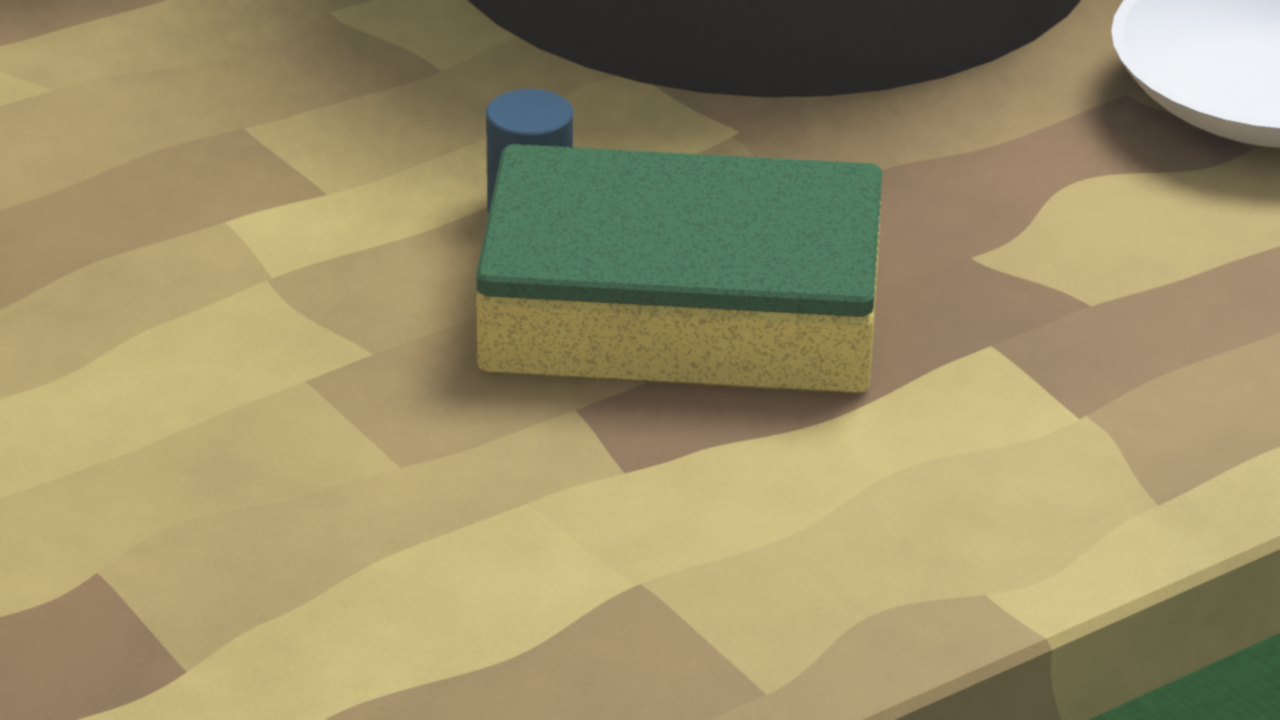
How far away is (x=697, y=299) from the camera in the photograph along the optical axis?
38.49 inches

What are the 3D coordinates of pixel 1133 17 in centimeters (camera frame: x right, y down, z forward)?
(13.4, -9.3, 110.9)

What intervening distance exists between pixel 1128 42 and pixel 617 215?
175 millimetres

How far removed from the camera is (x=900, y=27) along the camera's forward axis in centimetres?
109.9

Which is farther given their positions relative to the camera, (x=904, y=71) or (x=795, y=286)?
(x=904, y=71)

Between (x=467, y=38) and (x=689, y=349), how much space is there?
7.01 inches

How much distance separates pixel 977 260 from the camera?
3.415ft

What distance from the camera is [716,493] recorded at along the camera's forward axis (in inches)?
37.71

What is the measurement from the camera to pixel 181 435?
97.5cm

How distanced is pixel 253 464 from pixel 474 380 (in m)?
0.062

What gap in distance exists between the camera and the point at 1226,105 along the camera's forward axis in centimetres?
109.7

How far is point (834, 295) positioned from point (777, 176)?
0.054 m

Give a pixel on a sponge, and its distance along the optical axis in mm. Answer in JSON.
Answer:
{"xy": [680, 269], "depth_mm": 983}

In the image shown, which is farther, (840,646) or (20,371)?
(20,371)

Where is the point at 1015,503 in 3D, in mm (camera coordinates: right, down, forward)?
(88, 33, 956)

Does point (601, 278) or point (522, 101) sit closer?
point (601, 278)

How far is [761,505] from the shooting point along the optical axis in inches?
37.57

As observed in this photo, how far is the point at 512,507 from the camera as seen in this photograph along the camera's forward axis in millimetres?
953
